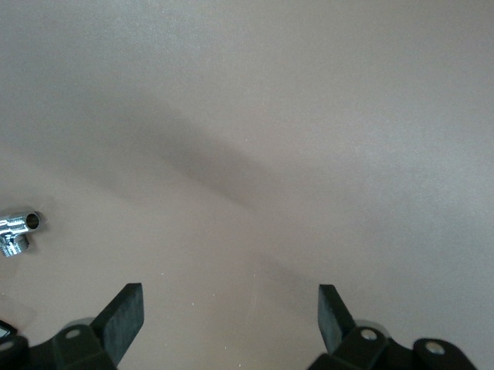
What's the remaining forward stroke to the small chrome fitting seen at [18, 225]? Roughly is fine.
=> 101 mm.
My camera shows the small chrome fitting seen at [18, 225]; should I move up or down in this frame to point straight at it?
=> Up, in the camera frame.
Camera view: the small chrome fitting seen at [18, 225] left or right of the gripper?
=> Looks like left.
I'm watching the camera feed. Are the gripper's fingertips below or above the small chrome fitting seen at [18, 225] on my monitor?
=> In the picture, the gripper's fingertips are below the small chrome fitting seen at [18, 225].
